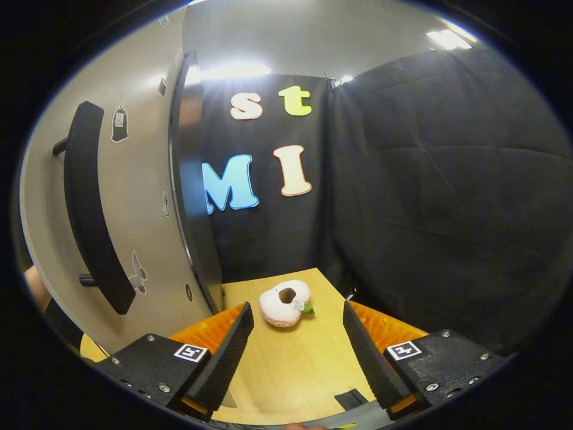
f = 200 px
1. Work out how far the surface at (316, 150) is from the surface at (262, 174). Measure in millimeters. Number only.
336
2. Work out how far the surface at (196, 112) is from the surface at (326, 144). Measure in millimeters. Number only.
733
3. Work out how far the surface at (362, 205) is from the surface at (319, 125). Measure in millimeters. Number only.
590
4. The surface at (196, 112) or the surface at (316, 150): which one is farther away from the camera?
surface at (316, 150)
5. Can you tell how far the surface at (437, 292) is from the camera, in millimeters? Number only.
513
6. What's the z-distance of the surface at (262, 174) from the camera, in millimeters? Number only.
911
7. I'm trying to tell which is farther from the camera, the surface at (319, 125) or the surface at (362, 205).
surface at (319, 125)
